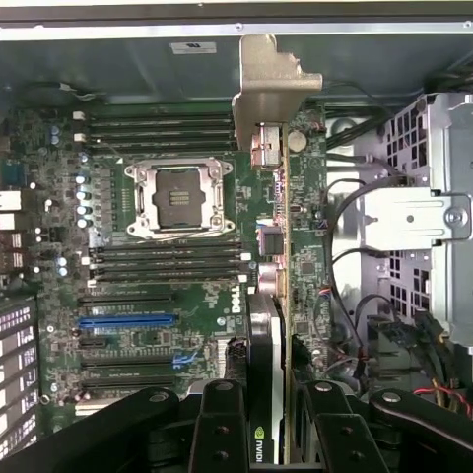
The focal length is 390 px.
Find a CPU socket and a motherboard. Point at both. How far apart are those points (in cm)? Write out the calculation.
CPU socket: pixel (178, 192), depth ≈ 37.2 cm
Motherboard: pixel (150, 236), depth ≈ 37.2 cm
Offset in the image plane ≈ 5.1 cm
Depth offset = 37.2 - 37.2 = 0.0 cm
Straight-line distance = √(offset in the image plane² + depth offset²) = √(5.1² + 0.0²) = 5.1 cm
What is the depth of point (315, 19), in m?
0.23
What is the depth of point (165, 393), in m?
0.10
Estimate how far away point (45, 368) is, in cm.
37.6
